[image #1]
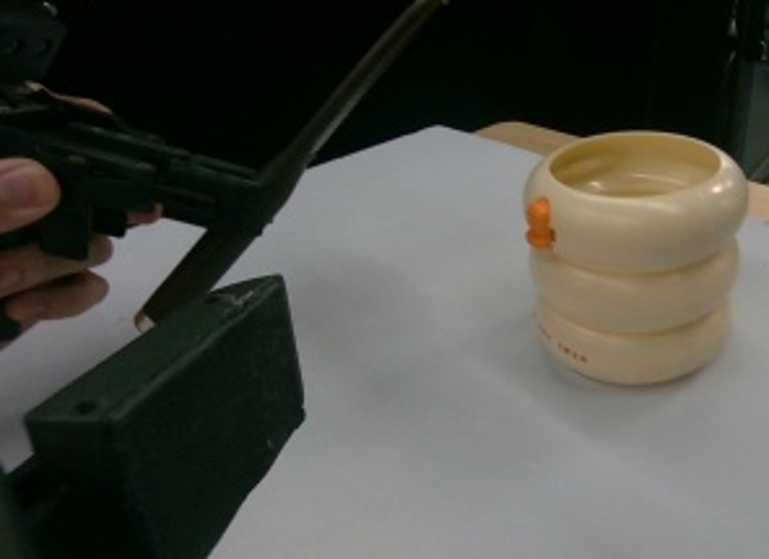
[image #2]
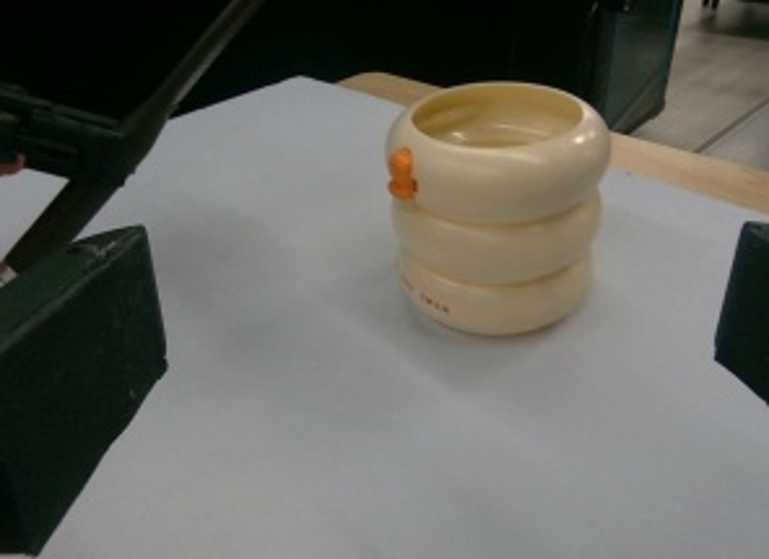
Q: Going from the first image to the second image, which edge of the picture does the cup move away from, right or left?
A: right
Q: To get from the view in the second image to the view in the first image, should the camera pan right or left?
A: left
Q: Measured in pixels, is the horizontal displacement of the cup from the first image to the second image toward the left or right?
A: left
